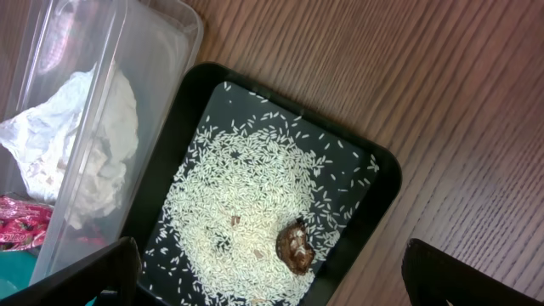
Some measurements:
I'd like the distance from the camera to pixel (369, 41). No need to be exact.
Maybe 23 cm.
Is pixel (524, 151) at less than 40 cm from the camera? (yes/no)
Yes.
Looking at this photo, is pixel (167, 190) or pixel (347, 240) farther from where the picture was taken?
Pixel (167, 190) is further.
